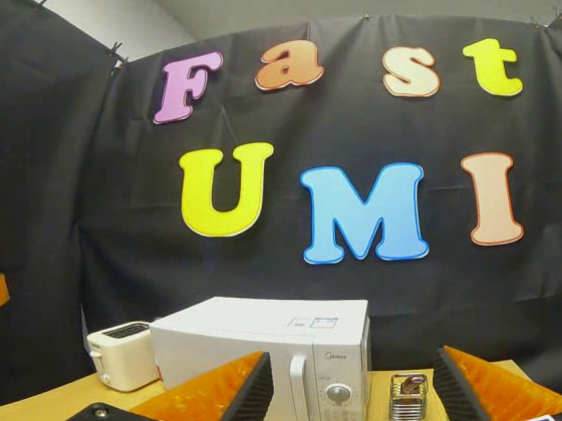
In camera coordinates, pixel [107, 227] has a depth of 42 inches.
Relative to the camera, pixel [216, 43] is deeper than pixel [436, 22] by 9 inches.
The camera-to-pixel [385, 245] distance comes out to 33 inches.
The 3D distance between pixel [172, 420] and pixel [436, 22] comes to 54 inches.
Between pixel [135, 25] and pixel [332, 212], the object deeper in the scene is pixel [135, 25].
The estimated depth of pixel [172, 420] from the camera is 3 inches.
